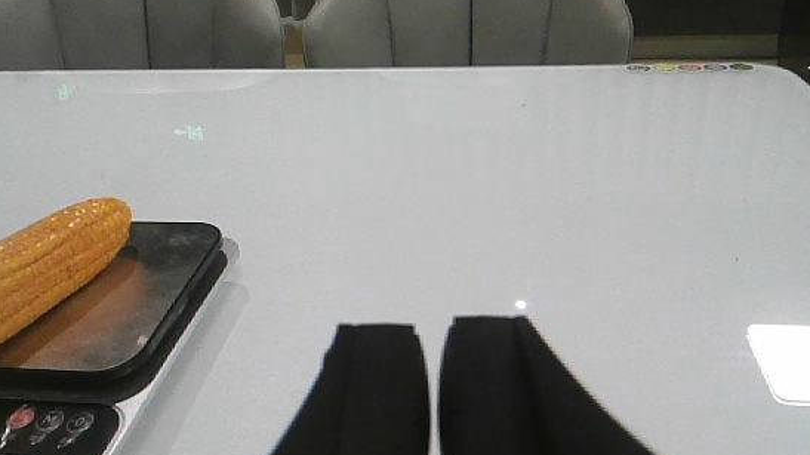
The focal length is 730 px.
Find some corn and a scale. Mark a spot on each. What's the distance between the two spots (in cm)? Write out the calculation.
Corn: pixel (14, 280), depth ≈ 35.9 cm
Scale: pixel (40, 411), depth ≈ 33.8 cm
Offset across the image ≈ 6.2 cm
Depth offset = 35.9 - 33.8 = 2.1 cm
Distance = √(offset across the image² + depth offset²) = √(6.2² + 2.1²) = 6.5 cm
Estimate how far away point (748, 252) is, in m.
0.48
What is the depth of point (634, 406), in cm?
35.9
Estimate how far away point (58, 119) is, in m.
0.76
